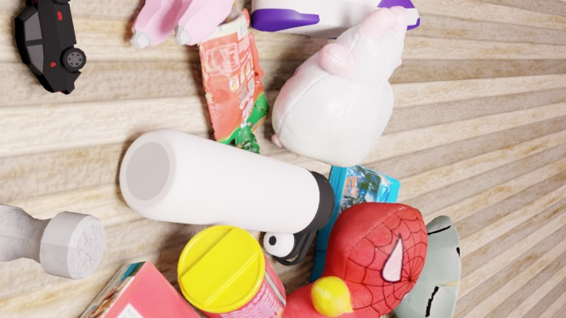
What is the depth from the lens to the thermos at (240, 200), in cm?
67.0
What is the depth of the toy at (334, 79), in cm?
74.5
